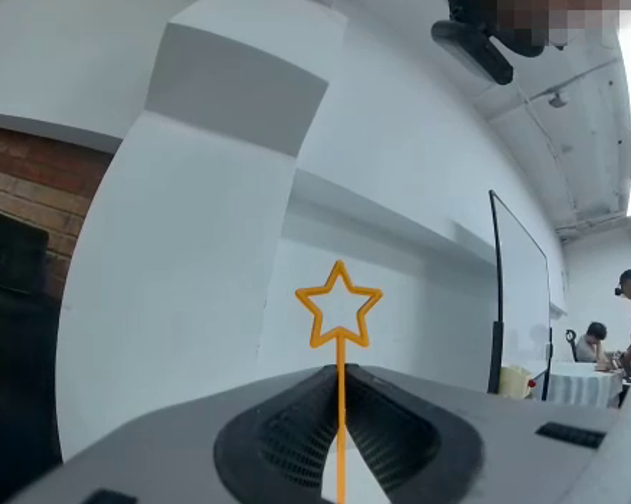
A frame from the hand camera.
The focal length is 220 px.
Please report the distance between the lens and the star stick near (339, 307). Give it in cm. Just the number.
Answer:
70.3
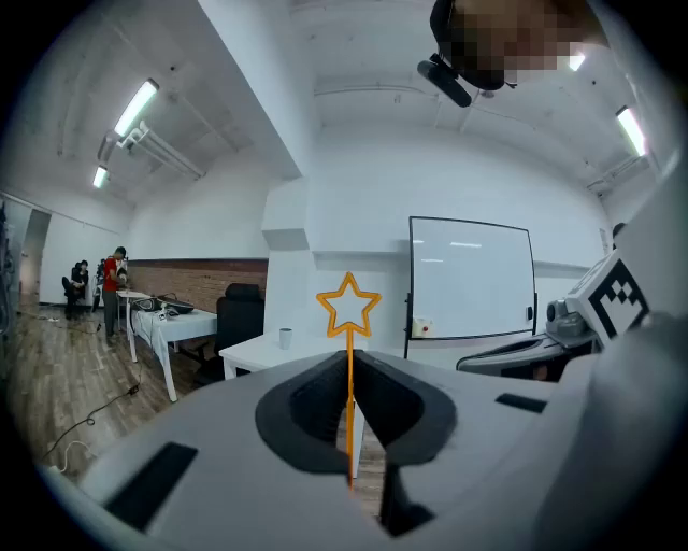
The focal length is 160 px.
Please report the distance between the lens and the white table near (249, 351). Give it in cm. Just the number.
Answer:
77.9
